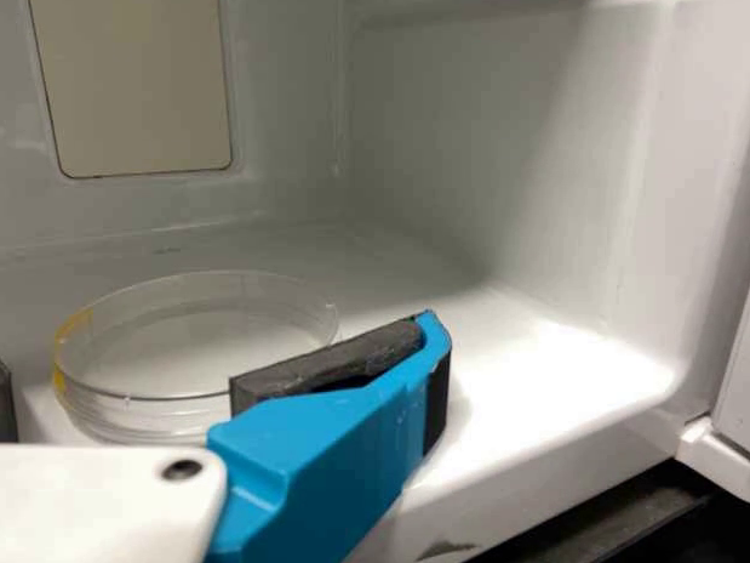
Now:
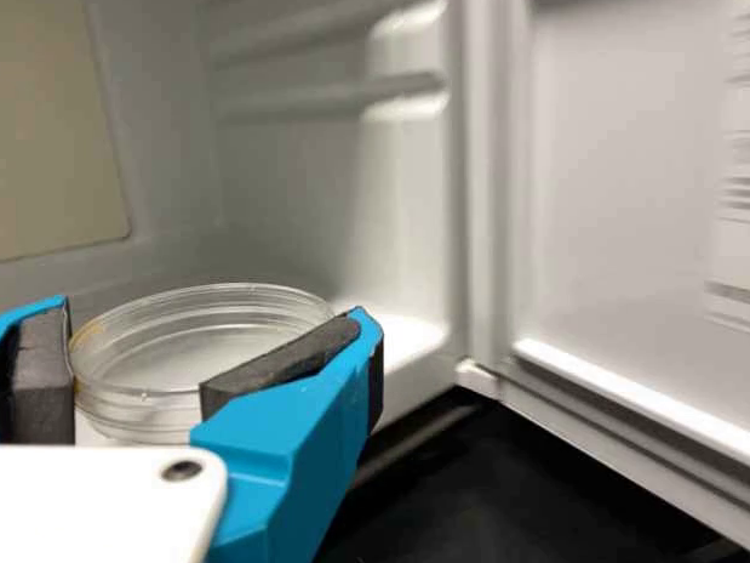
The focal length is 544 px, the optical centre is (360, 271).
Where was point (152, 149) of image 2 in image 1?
[268, 60]
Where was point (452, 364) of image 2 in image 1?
[676, 426]
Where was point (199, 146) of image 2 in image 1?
[327, 62]
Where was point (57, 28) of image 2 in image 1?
out of view
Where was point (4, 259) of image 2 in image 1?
[78, 177]
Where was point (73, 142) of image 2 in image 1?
[173, 39]
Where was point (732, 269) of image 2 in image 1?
out of view
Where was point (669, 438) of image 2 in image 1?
out of view
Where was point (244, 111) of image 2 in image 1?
[392, 12]
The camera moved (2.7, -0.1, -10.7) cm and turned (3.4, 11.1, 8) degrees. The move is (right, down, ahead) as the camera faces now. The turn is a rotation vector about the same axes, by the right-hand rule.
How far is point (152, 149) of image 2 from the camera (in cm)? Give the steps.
Same point in image 1: (268, 60)
Lens distortion: small
Without the rotation = (268, 60) rotated by (-3.4, -11.1, -8) degrees = (130, 108)
Parallax in y = 108 - 149 = -41 px
Pixels from centre = 108 - 271 = -163 px
Depth = (focal length · move down - pixels from centre · move ahead) / parallax = (544 · (-0.1) - (-163) · (-10.7)) / (-41) = (-54.4 - 1744.1) / (-41) = -1798.5 / (-41) = 43.9 cm
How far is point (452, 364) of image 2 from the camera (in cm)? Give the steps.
Same point in image 1: (676, 426)
Lens distortion: small
Without the rotation = (676, 426) rotated by (-3.4, -11.1, -8) degrees = (570, 410)
Parallax in x = 570 - 452 = 118 px
Pixels from centre = 570 - 360 = 210 px
Depth = (focal length · move right - pixels from centre · move ahead) / parallax = (544 · 2.7 - 210 · (-10.7)) / 118 = (1468.8 - (-2247)) / 118 = 3715.8 / 118 = 31.5 cm
